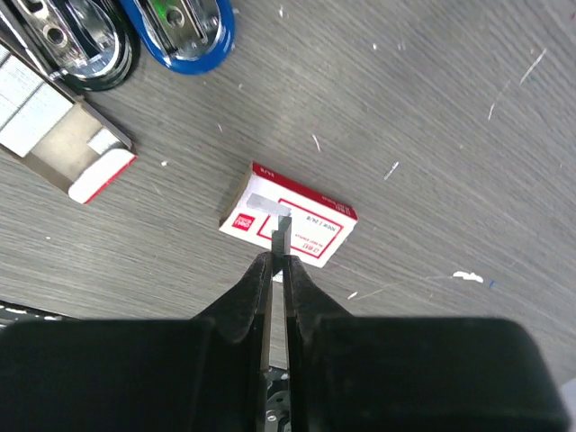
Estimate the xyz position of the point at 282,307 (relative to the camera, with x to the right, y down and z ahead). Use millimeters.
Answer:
(-1, 62, 251)

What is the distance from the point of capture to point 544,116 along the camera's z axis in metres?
0.194

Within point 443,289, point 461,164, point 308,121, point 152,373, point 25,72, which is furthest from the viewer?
point 443,289

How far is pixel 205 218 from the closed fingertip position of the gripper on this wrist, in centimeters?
6.5

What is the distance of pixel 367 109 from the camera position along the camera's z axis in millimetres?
175

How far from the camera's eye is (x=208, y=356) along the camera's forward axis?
44 mm

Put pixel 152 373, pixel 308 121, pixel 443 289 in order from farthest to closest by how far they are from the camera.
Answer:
pixel 443 289 > pixel 308 121 > pixel 152 373

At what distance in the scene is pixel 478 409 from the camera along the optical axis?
0.095ft

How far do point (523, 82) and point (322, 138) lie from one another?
0.354ft

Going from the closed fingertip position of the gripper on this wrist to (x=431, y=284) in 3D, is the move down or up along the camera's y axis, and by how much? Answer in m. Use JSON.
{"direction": "down", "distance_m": 0.031}

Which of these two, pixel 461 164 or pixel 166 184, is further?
pixel 461 164

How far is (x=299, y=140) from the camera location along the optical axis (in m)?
0.179

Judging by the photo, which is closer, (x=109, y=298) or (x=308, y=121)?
(x=308, y=121)

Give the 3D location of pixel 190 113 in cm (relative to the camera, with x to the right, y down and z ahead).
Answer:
(-4.3, -4.9, 16.2)

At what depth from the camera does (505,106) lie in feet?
0.612

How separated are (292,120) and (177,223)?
0.084m

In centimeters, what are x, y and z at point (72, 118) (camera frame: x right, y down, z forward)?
(-9.2, -4.4, 15.3)

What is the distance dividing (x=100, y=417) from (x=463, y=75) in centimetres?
19.8

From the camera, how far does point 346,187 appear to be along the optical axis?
7.89 inches

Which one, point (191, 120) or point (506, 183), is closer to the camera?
point (191, 120)

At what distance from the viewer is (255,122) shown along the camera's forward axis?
0.169 meters

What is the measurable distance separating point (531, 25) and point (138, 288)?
0.824 feet

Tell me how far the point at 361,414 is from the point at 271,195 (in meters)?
0.154

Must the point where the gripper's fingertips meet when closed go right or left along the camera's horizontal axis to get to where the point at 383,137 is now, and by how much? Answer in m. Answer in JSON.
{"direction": "right", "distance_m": 0.055}

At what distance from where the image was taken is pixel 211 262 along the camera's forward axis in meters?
0.215

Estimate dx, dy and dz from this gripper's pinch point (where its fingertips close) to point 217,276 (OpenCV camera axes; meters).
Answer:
(-0.039, 0.018, 0.074)

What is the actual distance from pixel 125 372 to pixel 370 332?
2.2 centimetres
